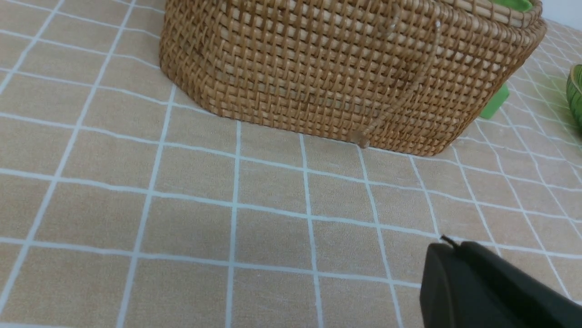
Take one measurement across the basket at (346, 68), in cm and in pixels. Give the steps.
True size ≈ 23.9 cm
Opposite edges: (168, 78), (508, 78)
Size in the image = 508 − 168 = 340 px
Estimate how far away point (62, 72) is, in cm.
26.6
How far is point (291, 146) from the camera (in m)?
0.294
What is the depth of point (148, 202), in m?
0.223
